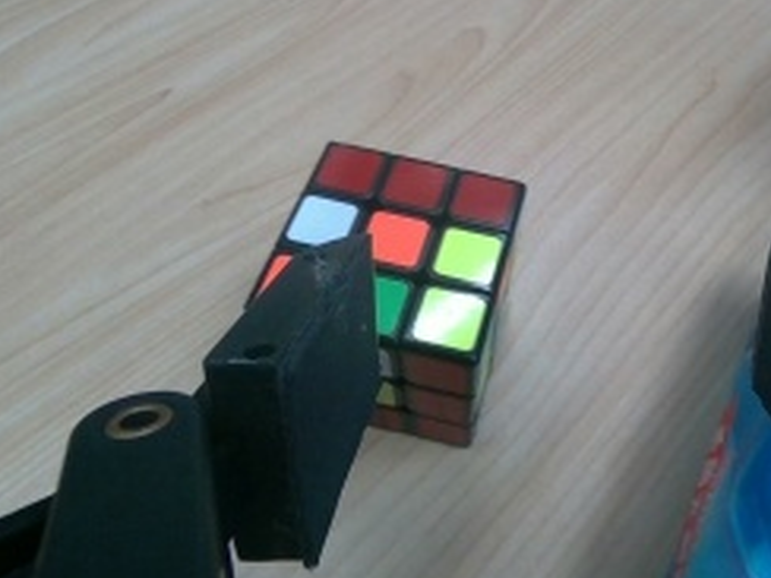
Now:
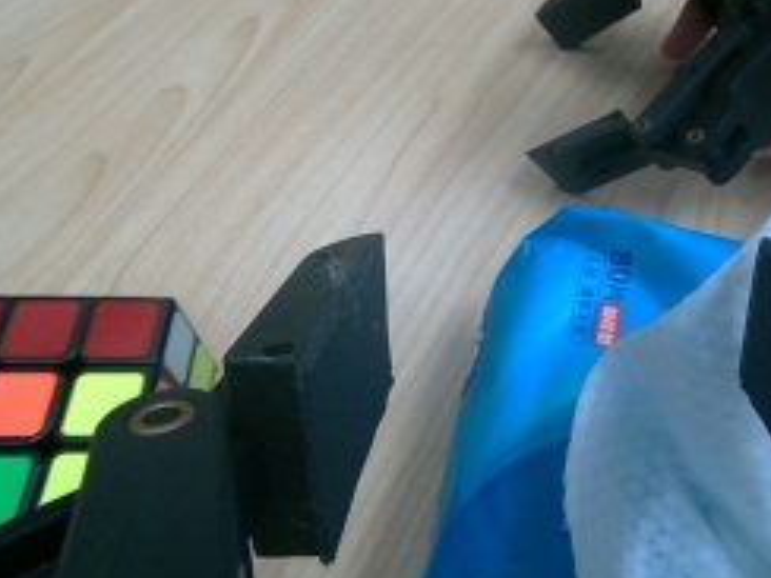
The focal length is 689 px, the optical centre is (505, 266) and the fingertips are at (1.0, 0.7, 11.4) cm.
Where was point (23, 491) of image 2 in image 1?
[401, 309]
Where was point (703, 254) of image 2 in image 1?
out of view
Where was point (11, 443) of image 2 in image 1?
[392, 269]
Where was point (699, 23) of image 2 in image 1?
out of view
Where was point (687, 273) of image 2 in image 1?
out of view
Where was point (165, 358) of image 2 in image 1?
[516, 230]
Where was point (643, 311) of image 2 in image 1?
out of view
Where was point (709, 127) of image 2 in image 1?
out of view
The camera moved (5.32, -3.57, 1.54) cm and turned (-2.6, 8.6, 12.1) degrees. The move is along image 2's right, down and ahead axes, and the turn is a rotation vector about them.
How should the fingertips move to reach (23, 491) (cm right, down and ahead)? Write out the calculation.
Same point in image 1: (401, 309)
Lens distortion: small
With the camera's turn undone = (401, 309) rotated by (2.6, -8.6, -12.1) degrees = (302, 311)
Shift in x = 302 - 23 = 279 px
Pixels from centre = 302 - 505 = -203 px
Depth = (focal length * move right - pixels from centre * move ahead) / shift = (689 * 5.32 - (-203) * 1.54) / 279 = (3665.48 - (-312.62)) / 279 = 3978.1 / 279 = 14.3 cm
Right of the camera = (x - centre x) * depth / focal length = (23 - 505) * 14.3 / 689 = -10.0 cm
Down from the camera = (y - centre y) * depth / focal length = (491 - 266) * 14.3 / 689 = 4.7 cm
From the fingertips = (right, down, depth) - fingertips = (-10.0, 4.7, 14.3) - (1.0, 0.7, 11.4) = (-11.0, 4.0, 2.9) cm
Between the fingers? no
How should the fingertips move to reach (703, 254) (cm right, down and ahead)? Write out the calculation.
Same point in image 1: out of view, so can't triangulate
Estimated depth ≈ 16.0 cm
Right of the camera = (x - centre x) * depth / focal length = (703 - 505) * 16.0 / 689 = 4.6 cm
Down from the camera = (y - centre y) * depth / focal length = (254 - 266) * 16.0 / 689 = -0.3 cm
From the fingertips = (right, down, depth) - fingertips = (4.6, -0.3, 16.0) - (1.0, 0.7, 11.4) = (3.6, -1.0, 4.6) cm
Between the fingers? no
